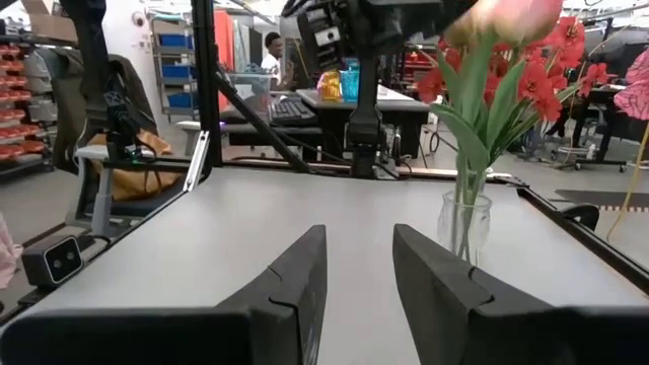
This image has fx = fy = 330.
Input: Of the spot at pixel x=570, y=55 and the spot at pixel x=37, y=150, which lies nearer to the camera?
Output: The spot at pixel x=570, y=55
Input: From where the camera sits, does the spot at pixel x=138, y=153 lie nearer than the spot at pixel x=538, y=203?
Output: No
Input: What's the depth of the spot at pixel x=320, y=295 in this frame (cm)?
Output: 8.3 cm
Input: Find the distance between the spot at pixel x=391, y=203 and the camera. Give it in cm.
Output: 65.7 cm
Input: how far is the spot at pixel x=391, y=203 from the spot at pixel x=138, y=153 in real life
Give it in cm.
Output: 64.9 cm
